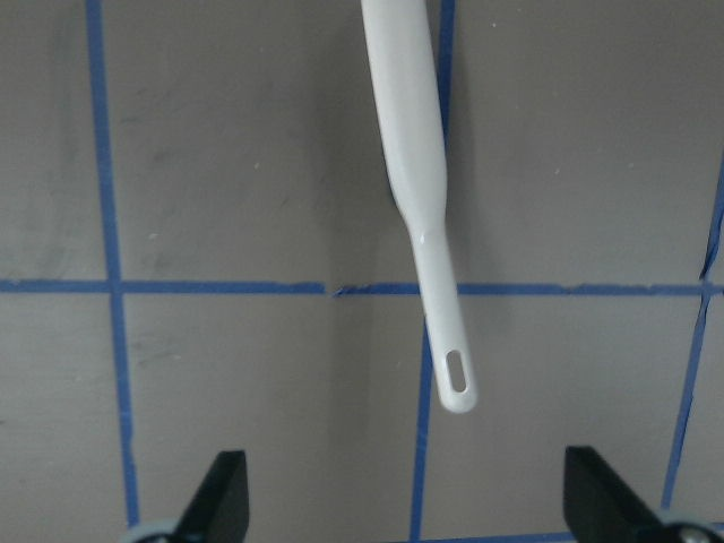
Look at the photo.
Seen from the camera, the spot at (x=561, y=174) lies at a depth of 40 cm.
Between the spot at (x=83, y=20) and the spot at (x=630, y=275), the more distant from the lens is the spot at (x=630, y=275).
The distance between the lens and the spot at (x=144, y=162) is 37 cm.
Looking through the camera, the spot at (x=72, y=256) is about 38 cm away.
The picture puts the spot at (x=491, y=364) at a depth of 43 cm.
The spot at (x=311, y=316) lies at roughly 41 cm from the camera.
